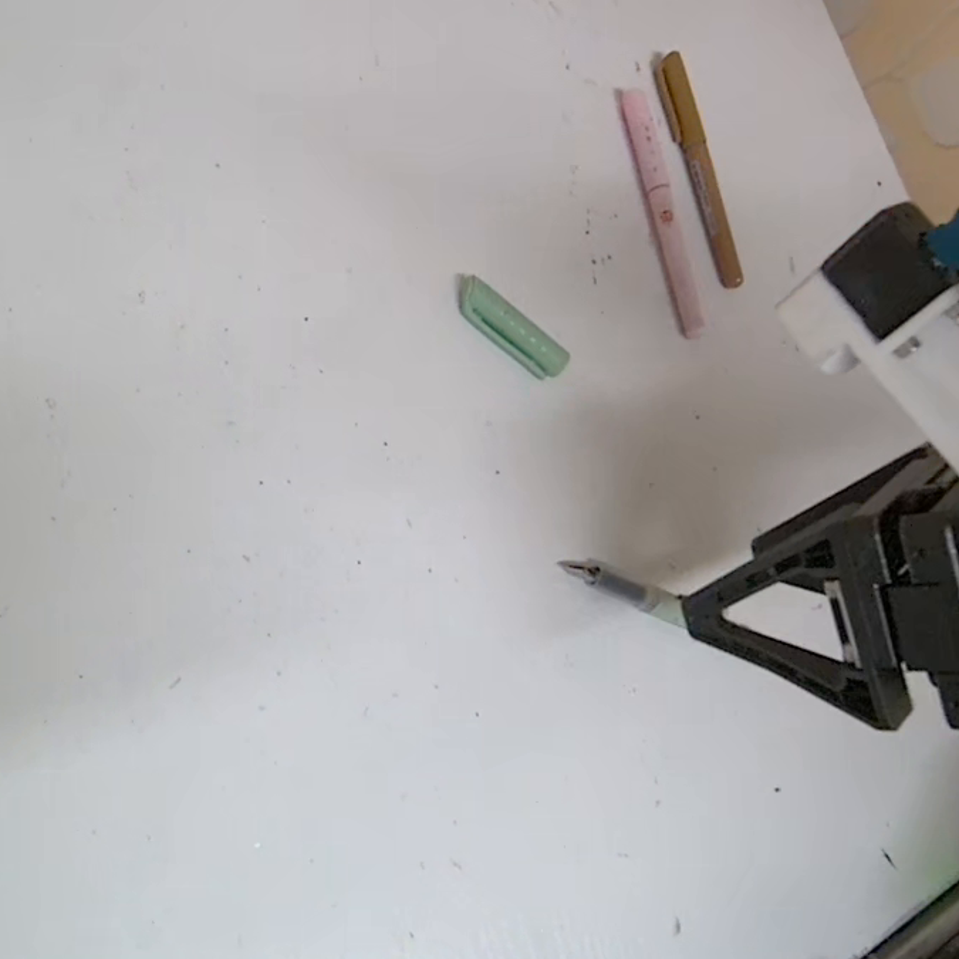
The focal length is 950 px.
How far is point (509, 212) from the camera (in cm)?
46.0
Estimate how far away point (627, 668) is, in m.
0.409
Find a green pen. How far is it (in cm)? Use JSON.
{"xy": [485, 307], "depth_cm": 42.1}
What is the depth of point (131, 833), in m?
0.291
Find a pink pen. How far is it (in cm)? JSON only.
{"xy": [637, 101], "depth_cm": 53.8}
